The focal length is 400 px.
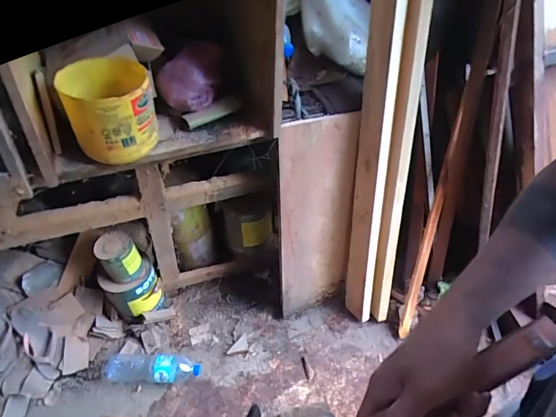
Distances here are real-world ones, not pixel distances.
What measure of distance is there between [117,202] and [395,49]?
2.691 ft

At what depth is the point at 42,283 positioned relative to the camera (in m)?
1.256

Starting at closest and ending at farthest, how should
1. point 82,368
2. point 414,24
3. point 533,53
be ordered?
point 414,24 → point 533,53 → point 82,368

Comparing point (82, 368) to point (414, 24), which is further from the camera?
point (82, 368)

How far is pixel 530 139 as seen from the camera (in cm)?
115.2

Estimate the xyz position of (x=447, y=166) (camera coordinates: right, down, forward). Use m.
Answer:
(0.586, -0.147, 1.368)

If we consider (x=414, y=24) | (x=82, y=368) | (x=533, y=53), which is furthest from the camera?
(x=82, y=368)

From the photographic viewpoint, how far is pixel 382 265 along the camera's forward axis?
1311mm

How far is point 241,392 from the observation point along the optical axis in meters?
1.170

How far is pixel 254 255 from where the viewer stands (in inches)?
55.09

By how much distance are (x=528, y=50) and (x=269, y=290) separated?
3.635ft

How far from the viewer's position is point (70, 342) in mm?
1240

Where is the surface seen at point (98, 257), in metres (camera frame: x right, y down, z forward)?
(-0.523, 0.142, 1.149)

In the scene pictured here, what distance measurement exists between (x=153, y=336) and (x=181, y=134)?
0.734 metres

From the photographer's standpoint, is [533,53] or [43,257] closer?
[533,53]

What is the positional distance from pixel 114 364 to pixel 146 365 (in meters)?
0.109

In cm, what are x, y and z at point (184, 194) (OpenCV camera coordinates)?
(-26.0, -4.0, 109.5)

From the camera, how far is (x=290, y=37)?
95.3 centimetres

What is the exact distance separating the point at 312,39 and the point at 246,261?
0.754 m

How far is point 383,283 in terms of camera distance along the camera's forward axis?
1328mm

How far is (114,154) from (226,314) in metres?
0.763

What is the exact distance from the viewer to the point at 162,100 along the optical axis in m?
0.916

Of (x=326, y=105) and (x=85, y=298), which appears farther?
(x=85, y=298)
